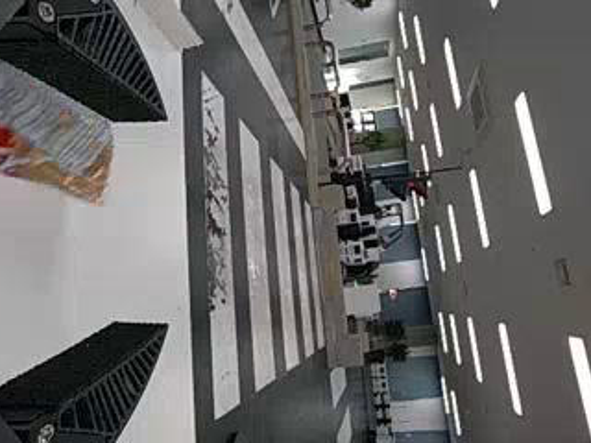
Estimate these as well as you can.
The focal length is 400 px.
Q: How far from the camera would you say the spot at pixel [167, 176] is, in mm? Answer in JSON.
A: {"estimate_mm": 618}
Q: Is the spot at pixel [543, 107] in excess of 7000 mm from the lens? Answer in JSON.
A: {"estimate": false}
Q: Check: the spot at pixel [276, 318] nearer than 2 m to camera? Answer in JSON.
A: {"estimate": false}
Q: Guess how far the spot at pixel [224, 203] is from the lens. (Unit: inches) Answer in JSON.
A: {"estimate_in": 114.1}
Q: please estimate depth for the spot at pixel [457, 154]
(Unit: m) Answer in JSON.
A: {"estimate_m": 7.177}
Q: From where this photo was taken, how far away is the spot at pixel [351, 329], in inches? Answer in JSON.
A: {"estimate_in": 370.1}
